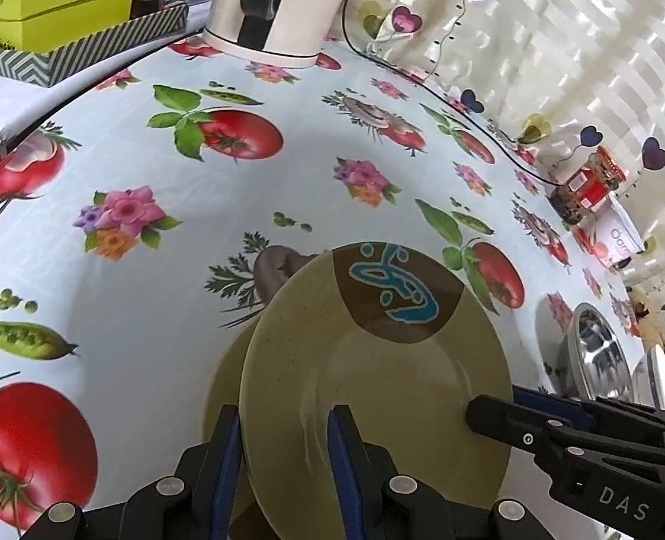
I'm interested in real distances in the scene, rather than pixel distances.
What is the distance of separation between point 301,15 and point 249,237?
0.283m

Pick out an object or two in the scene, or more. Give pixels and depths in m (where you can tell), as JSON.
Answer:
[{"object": "olive plate", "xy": [379, 389], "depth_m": 0.154}, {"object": "white tub", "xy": [622, 235]}]

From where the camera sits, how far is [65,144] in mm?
192

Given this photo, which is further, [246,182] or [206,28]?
[206,28]

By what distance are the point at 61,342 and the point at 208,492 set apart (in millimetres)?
116

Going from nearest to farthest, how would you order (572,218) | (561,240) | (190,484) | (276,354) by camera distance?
(190,484) < (276,354) < (561,240) < (572,218)

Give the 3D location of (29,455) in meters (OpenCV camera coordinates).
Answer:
(-0.124, 0.073, 0.097)

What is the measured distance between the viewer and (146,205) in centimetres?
19.1

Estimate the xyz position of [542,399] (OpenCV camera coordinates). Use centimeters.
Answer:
(11.7, 6.5, 16.7)

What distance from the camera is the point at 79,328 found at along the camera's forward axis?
13.8 cm

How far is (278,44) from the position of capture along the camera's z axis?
13.42 inches

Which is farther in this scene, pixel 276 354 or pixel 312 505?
pixel 276 354

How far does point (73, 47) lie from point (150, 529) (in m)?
0.360

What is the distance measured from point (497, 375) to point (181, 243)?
0.186 m

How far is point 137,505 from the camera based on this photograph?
0.056 metres

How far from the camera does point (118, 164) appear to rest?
199 millimetres

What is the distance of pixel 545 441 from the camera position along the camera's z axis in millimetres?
119

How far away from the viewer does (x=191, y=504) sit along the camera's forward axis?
6.3 cm
